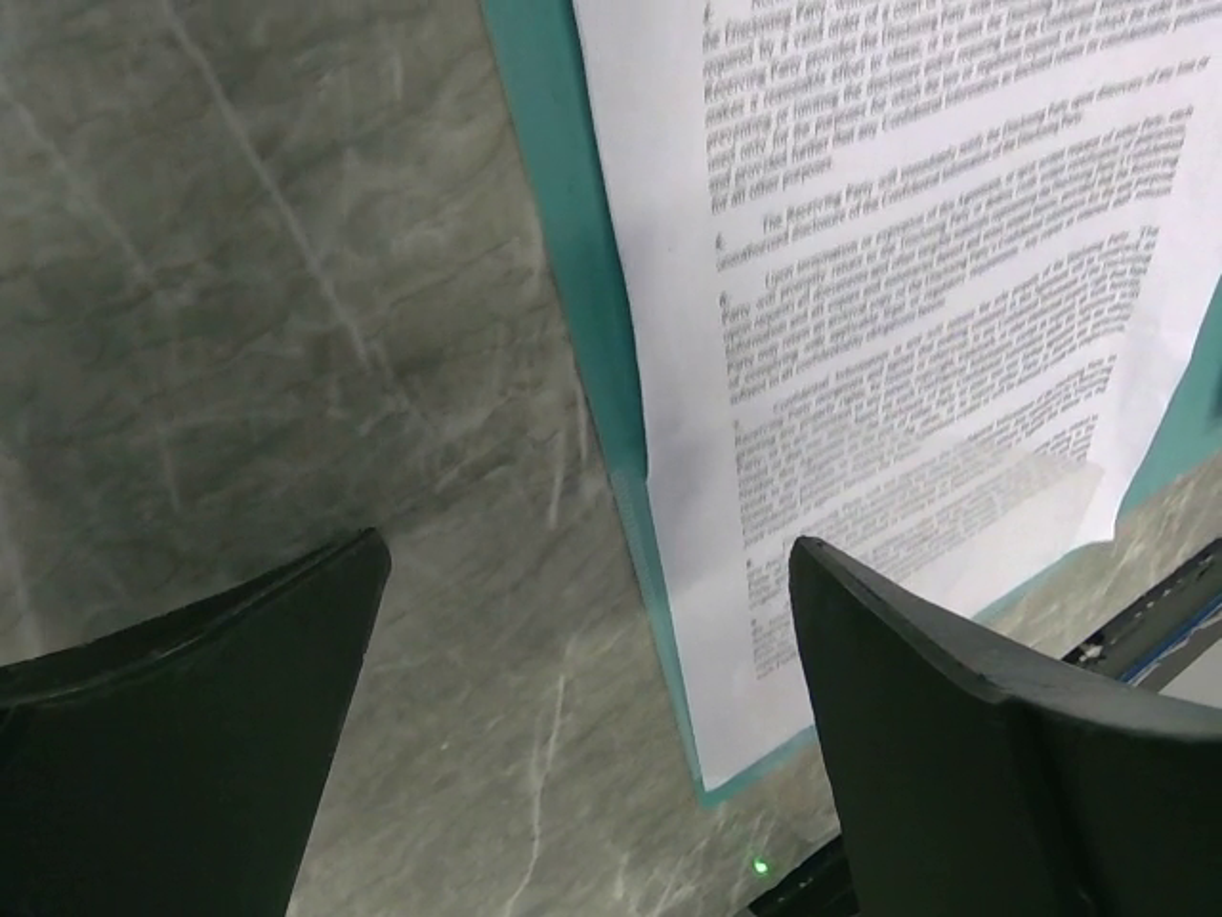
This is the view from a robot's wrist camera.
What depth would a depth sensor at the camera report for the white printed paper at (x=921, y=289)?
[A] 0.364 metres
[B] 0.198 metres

B

